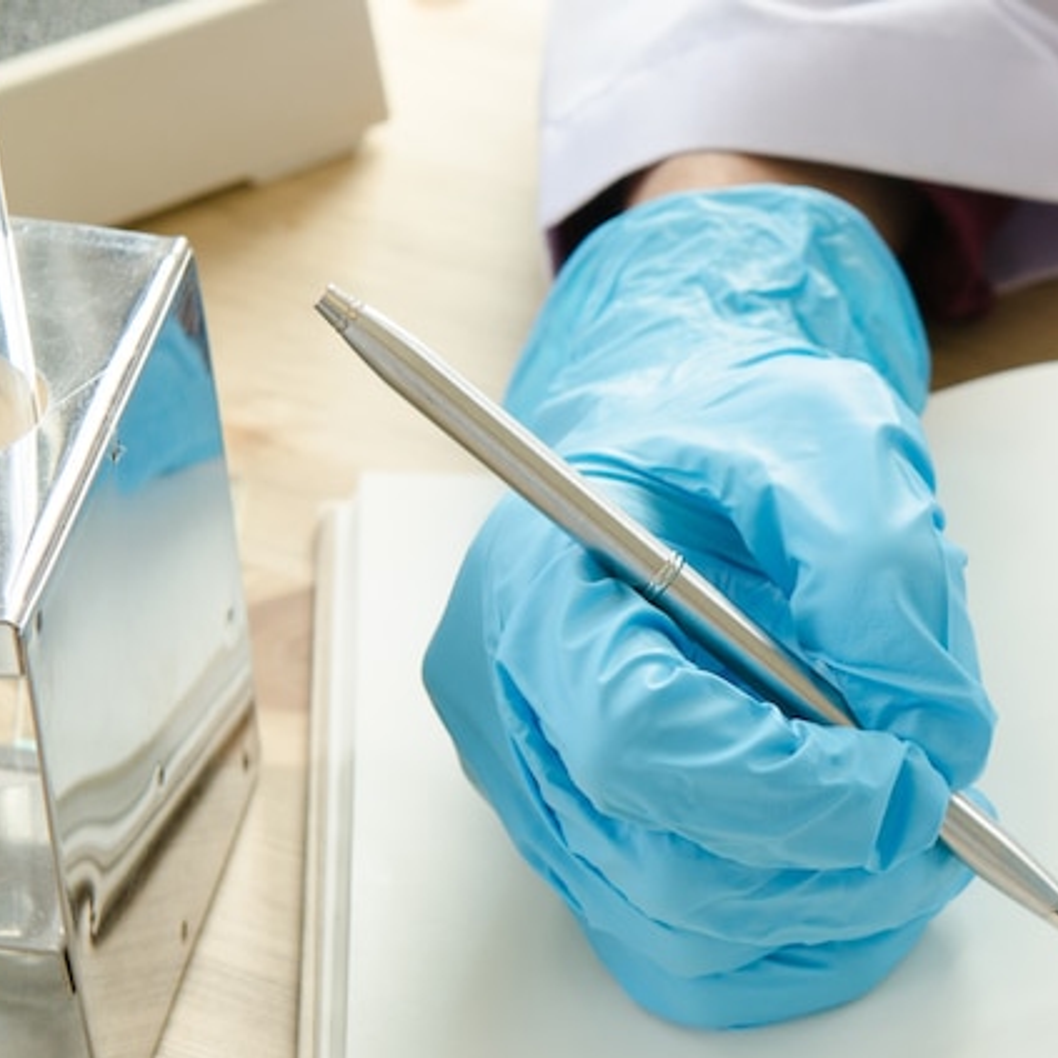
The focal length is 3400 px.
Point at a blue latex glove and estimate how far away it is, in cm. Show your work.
Position in the image: (801, 539)
Endpoints: (726, 193), (734, 1019)
Size in the image = √((734 − 726)² + (1019 − 193)²) = 826 px
Physical size ≈ 10.8 cm
Distance from the camera = focal length × physical size ÷ size in the image = 3400 × 10.8 ÷ 826 = 44.5 cm
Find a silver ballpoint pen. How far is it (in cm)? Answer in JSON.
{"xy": [669, 589], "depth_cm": 43.3}
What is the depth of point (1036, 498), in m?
0.525
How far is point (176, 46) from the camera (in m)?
0.552
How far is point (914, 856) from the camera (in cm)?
44.6
